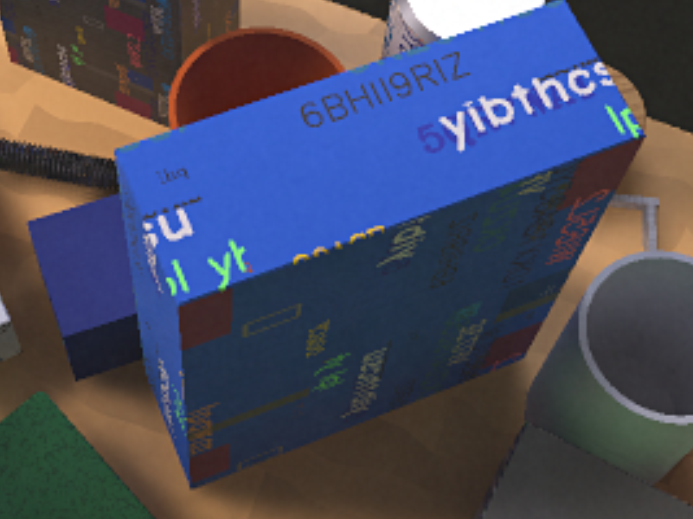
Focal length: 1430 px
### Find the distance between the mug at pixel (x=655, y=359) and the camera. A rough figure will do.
64 cm

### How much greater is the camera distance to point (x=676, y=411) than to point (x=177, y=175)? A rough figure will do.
20 cm

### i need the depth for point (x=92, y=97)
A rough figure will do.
69 cm

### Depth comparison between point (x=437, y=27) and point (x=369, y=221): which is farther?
point (x=437, y=27)

